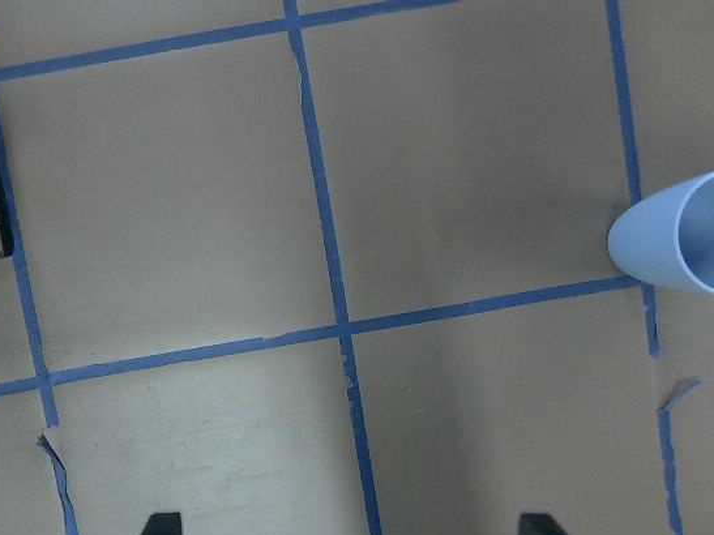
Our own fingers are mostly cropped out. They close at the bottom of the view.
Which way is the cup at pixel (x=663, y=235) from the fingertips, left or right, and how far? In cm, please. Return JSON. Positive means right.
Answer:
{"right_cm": 21.8}
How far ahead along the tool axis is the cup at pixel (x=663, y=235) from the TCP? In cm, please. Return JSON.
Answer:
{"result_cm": 23.8}
